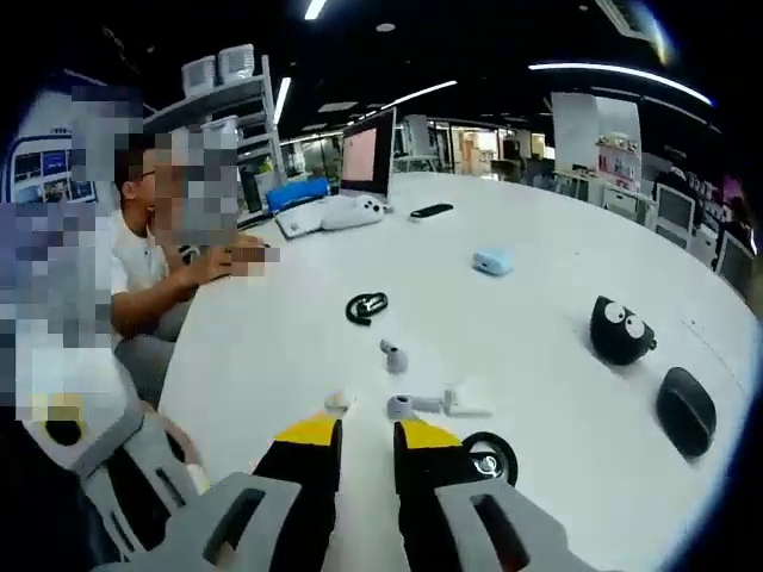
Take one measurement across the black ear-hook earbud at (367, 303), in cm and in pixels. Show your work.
Actual size ≈ 4.3 cm
Edges: (350, 321), (380, 292)
Size in the image = sqrt((380 - 350)^2 + (321 - 292)^2) = 42 px
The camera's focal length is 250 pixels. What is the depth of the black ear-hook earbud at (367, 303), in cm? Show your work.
Distance from the camera = focal length * actual size / size in the image = 250 * 4.3 / 42 = 25.6 cm
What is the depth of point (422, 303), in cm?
24.9
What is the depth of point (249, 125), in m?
2.260
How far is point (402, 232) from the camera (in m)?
0.433
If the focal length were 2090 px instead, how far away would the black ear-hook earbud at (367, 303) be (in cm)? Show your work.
Distance from the camera = focal length * actual size / size in the image = 2090 * 4.3 / 42 = 214.0 cm
